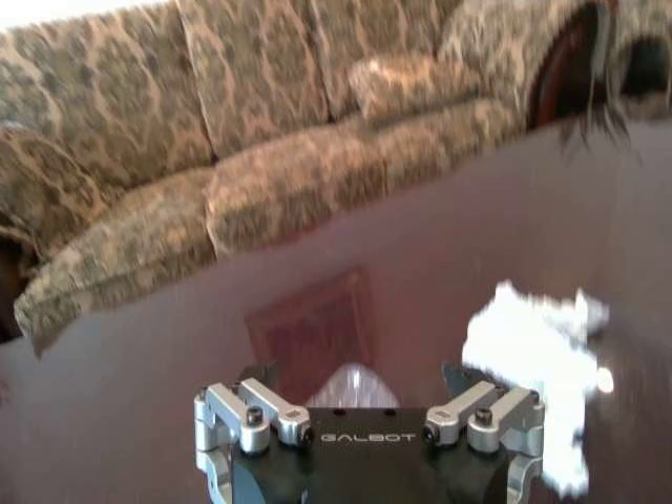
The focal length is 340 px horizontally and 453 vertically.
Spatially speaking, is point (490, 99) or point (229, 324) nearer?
point (229, 324)

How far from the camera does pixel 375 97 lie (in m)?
1.26

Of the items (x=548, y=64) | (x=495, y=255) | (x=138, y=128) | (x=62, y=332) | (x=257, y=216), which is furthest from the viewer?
(x=138, y=128)

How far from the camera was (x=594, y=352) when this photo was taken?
325mm

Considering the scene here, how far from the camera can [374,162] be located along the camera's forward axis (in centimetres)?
107.5

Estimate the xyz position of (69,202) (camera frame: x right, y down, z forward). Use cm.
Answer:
(-88.3, -13.3, 110.4)

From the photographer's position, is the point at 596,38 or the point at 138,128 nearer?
the point at 596,38

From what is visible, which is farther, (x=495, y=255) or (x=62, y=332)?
(x=62, y=332)

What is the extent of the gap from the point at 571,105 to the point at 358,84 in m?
0.81

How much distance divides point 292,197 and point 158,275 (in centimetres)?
41.8

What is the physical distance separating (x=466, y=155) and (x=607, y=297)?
807 millimetres

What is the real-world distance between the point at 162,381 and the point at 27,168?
0.98 m

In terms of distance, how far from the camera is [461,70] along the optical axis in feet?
4.14

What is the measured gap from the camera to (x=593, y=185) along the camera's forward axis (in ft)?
1.84

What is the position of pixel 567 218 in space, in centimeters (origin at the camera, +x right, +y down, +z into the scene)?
(33.7, -4.2, 50.4)

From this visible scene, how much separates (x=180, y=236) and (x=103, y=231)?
27.4cm

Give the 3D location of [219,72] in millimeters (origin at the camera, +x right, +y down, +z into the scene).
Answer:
(-512, -586, 1446)

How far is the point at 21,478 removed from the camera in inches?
14.54

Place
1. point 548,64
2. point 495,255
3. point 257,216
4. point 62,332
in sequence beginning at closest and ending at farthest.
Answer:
point 495,255 → point 62,332 → point 257,216 → point 548,64

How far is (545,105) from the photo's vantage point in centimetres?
122.2

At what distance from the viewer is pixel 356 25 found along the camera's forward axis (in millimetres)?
1527

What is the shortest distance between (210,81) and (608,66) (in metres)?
1.50

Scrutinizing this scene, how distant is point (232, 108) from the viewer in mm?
1476
